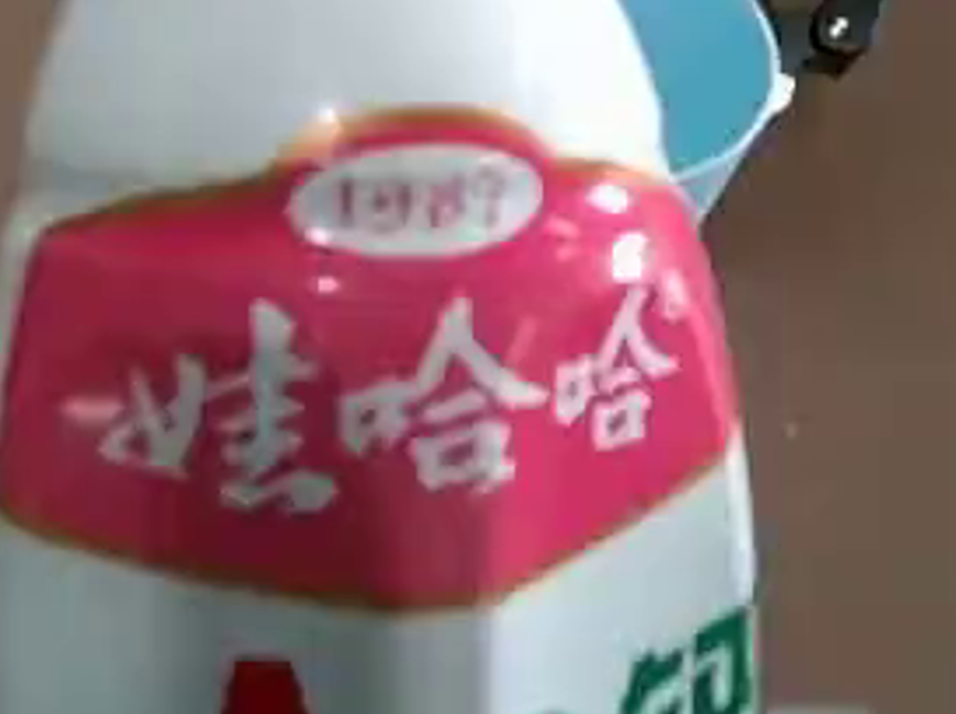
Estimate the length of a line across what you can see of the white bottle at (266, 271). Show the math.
Real size ≈ 4.4 cm
Endpoints: (1, 271), (705, 271)
Size in pixels = 705 − 1 = 704 px
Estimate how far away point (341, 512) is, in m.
0.075
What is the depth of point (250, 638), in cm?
7.7
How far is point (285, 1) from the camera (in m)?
0.080
